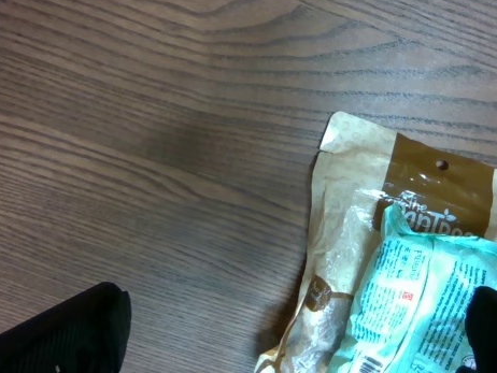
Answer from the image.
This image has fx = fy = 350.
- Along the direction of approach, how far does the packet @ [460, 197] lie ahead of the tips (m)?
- 0.12 m
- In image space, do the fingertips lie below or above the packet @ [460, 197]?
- below
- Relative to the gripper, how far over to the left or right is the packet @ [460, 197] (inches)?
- right: 4 in
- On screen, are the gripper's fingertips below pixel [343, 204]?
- yes
